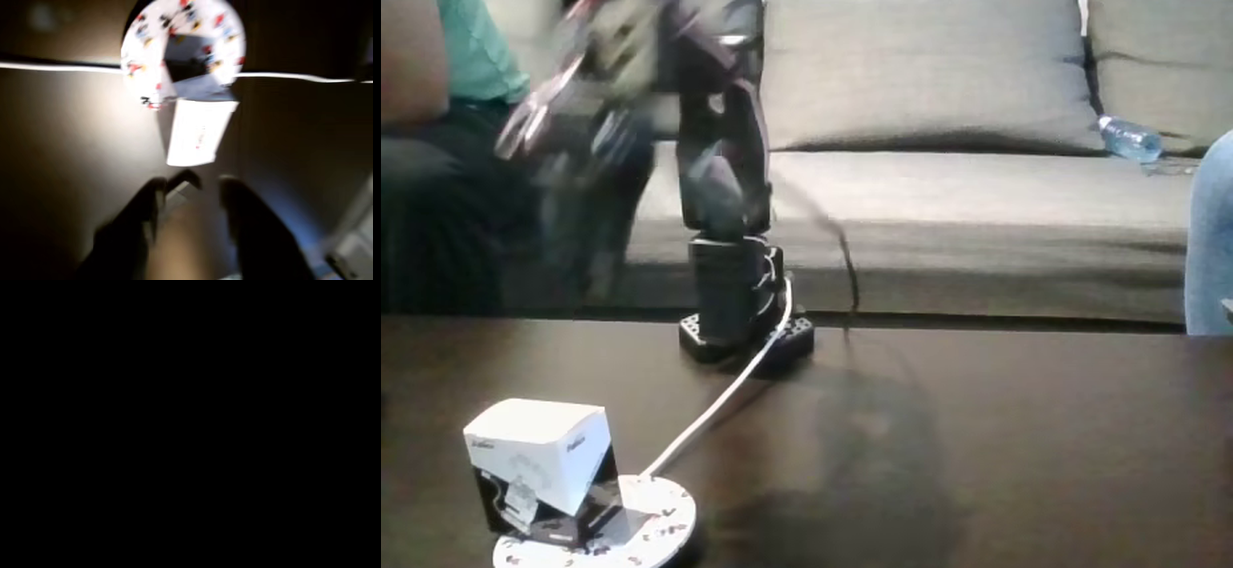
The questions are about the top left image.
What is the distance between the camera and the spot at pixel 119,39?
16.4 cm

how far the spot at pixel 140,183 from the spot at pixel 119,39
20.9 cm

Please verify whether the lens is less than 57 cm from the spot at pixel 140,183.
yes

